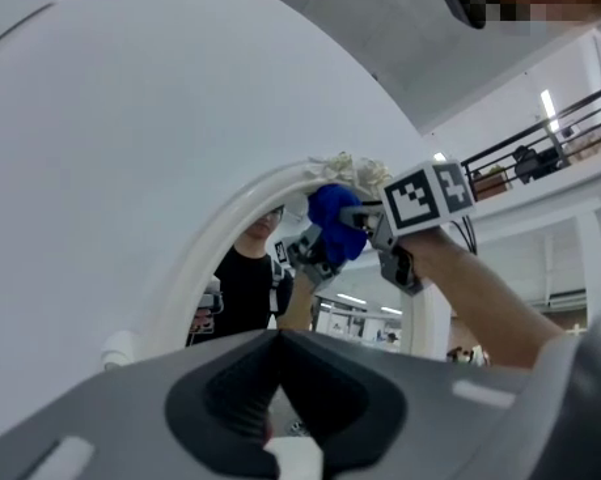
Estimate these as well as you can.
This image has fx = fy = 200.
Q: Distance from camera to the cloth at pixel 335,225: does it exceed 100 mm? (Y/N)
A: Y.
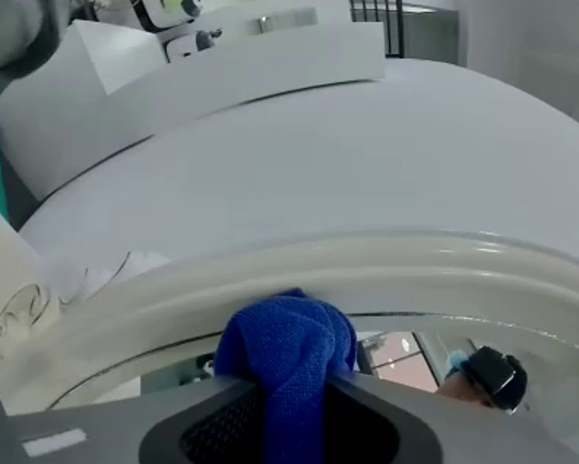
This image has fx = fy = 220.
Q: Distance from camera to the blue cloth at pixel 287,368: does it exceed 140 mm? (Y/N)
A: N.
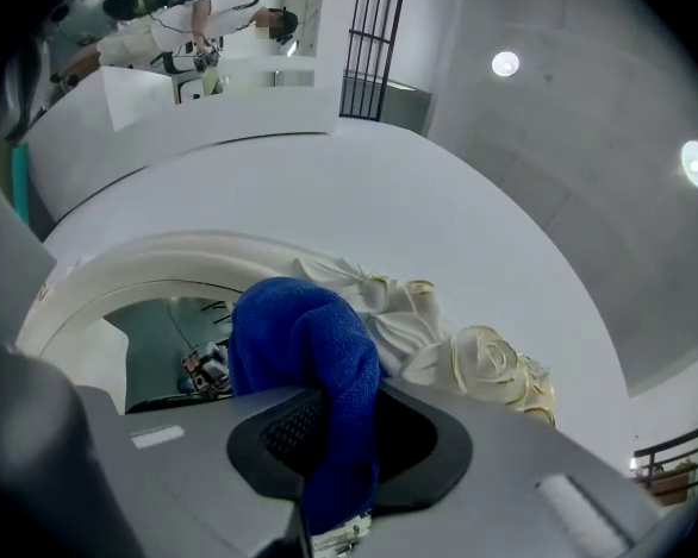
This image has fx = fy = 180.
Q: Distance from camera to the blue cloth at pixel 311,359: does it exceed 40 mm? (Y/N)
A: Y.
